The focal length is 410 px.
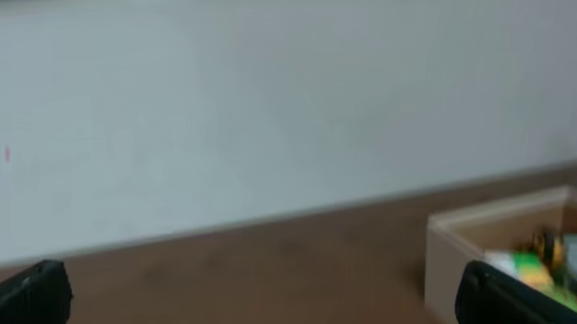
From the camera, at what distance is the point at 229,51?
580mm

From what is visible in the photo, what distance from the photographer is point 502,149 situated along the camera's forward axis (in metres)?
0.779

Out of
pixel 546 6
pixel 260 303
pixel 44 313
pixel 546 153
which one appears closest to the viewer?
pixel 44 313

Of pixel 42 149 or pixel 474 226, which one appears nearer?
pixel 474 226

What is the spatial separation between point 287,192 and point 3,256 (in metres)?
0.441

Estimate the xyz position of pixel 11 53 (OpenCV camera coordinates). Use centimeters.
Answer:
(-36.2, -14.1, 49.8)

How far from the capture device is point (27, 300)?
79 millimetres

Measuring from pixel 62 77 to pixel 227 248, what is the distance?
1.085 feet

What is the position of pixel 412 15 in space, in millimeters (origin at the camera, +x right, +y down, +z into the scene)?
(194, -230, 645)

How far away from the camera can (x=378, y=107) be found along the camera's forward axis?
2.228 ft

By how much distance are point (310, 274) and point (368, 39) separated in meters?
0.361

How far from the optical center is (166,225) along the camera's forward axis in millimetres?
637

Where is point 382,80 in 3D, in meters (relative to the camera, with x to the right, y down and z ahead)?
(0.150, -0.132, 0.665)

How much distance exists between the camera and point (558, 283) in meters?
0.420

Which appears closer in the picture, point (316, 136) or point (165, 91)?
point (165, 91)

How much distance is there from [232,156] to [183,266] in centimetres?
17.8

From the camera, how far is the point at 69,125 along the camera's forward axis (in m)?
0.548

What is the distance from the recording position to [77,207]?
1.924ft

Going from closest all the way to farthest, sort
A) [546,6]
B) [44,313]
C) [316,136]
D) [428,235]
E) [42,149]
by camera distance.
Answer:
[44,313], [428,235], [42,149], [316,136], [546,6]

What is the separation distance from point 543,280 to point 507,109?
0.423 m

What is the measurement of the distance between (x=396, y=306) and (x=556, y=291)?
5.89 inches

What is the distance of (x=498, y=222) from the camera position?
46.6 centimetres

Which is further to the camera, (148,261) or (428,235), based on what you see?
(148,261)
